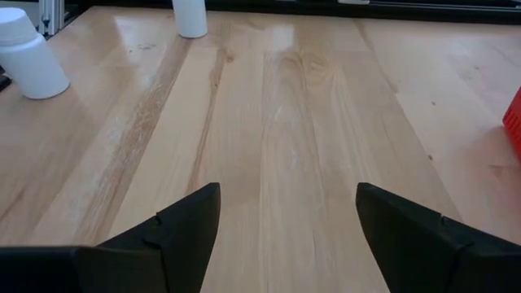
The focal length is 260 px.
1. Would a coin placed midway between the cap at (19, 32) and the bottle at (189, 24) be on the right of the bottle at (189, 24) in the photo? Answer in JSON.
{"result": "no"}
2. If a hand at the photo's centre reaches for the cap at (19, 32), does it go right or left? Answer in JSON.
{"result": "left"}
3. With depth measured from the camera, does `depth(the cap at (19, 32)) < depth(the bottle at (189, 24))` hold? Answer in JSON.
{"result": "yes"}
